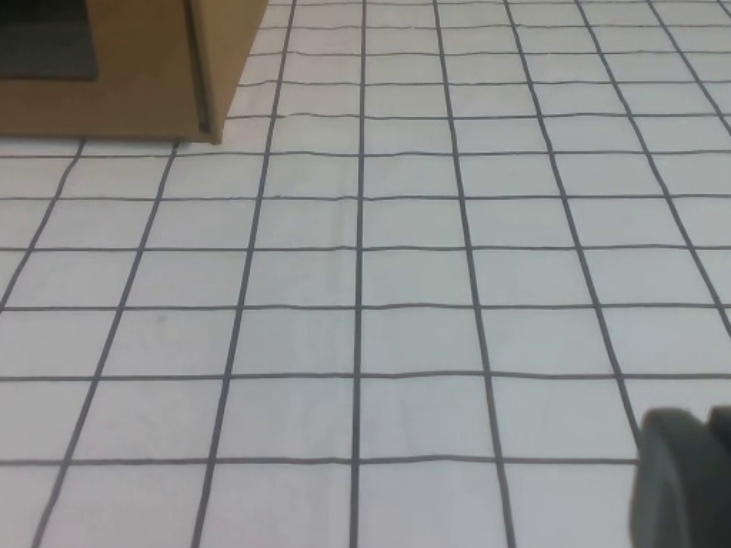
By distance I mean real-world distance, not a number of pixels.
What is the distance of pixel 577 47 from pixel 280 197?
0.775 feet

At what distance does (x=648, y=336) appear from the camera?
33.5cm

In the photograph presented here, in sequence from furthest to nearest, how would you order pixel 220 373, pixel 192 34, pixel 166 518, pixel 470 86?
pixel 470 86 → pixel 192 34 → pixel 220 373 → pixel 166 518

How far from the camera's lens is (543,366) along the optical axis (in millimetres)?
322

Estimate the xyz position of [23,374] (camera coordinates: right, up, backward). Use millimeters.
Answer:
(-127, -38, -323)

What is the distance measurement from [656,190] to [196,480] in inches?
10.16

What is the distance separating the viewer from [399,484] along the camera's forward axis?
280 millimetres

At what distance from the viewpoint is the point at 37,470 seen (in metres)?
0.287

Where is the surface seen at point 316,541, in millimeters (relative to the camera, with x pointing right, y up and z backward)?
(-15, -83, -263)

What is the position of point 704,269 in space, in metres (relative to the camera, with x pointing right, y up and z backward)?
(0.143, 0.002, -0.367)

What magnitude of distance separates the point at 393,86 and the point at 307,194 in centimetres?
12.1

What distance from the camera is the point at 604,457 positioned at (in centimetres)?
28.9

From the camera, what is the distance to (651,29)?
56.0 cm

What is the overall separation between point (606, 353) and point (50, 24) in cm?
29.4

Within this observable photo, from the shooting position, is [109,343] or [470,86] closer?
[109,343]

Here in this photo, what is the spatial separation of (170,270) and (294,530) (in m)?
0.145

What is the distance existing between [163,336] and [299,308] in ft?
0.178

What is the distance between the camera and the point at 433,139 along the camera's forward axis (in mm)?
455

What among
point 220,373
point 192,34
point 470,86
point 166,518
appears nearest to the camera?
point 166,518

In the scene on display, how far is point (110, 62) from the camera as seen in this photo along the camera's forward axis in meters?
0.423

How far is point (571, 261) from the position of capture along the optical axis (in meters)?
0.372

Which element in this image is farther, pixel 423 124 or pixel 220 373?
pixel 423 124

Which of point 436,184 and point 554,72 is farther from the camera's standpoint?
point 554,72
